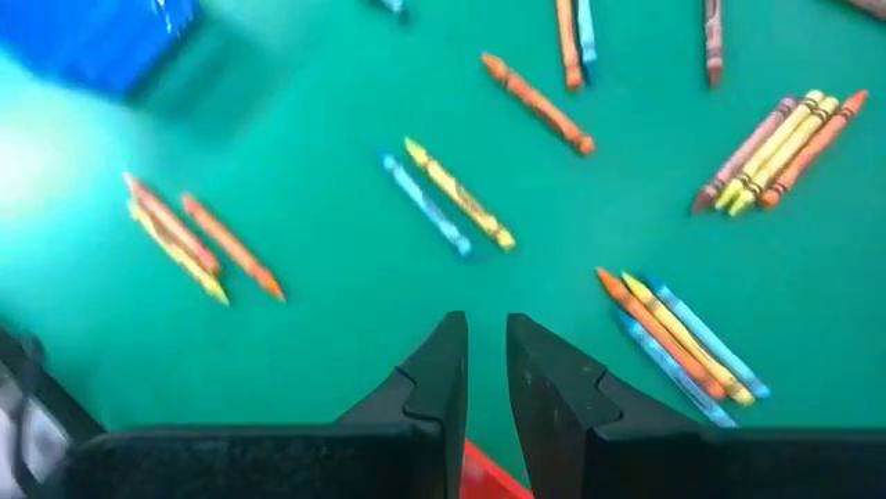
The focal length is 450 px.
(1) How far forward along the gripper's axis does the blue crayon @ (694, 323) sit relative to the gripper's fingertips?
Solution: approximately 4.9 in
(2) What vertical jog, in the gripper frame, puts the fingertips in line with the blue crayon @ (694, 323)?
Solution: 2.6 in down
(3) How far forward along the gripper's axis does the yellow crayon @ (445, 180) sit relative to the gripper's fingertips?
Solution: approximately 7.0 in
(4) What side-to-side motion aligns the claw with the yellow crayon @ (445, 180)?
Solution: 0.5 in to the left
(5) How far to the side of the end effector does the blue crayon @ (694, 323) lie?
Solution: 5.0 in to the right
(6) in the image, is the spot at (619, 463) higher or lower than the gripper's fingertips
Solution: lower
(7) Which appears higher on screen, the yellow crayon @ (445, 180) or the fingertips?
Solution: the yellow crayon @ (445, 180)
